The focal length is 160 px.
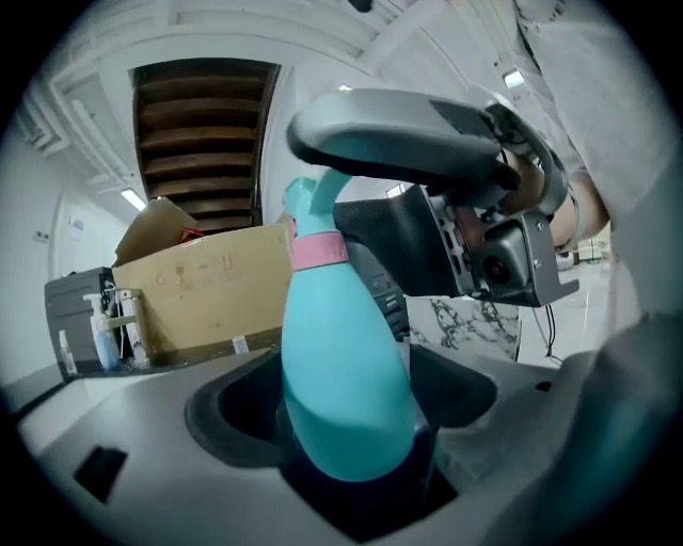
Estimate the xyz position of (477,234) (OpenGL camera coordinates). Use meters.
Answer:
(0.090, 0.025, -0.089)

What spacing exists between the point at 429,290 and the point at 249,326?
43.0cm

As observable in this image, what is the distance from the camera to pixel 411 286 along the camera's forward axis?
116 millimetres

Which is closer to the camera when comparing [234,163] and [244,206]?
[234,163]

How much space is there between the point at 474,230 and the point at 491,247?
0.081ft

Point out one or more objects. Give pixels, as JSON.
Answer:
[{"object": "pink collar", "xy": [319, 254]}]

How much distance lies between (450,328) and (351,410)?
0.646 m

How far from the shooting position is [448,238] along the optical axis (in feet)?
0.347

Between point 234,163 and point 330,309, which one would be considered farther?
point 234,163

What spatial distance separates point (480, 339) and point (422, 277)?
22.33 inches

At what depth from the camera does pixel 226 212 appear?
5.466 feet

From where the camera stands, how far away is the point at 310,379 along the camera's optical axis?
6.1 cm

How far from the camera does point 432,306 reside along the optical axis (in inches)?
23.20

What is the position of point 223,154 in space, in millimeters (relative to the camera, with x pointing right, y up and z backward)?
(-1203, 1179, -1177)

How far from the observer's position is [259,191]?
5.663 ft

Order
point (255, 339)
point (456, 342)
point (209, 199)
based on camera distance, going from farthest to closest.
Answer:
point (209, 199) → point (456, 342) → point (255, 339)

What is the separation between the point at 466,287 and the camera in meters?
0.104

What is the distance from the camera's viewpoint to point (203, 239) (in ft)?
1.011
